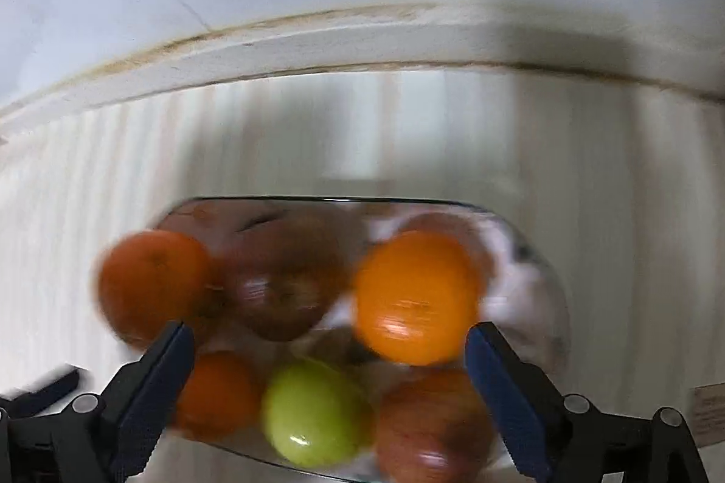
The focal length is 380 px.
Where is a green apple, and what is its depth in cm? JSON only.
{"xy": [316, 417], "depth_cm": 15.2}
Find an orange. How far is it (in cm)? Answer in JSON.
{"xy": [417, 286], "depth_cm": 14.9}
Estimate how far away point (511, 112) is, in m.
0.199
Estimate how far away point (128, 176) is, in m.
0.276
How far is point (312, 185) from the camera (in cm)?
22.8
